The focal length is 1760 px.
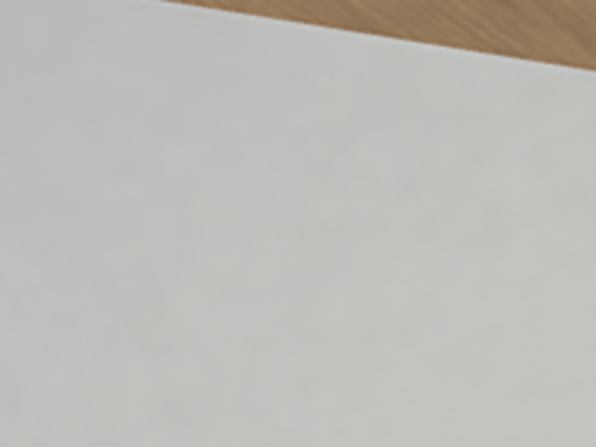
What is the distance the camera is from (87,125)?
0.282m

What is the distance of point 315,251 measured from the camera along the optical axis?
0.875 feet

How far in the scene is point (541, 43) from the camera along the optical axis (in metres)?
1.967

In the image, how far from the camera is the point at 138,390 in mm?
247
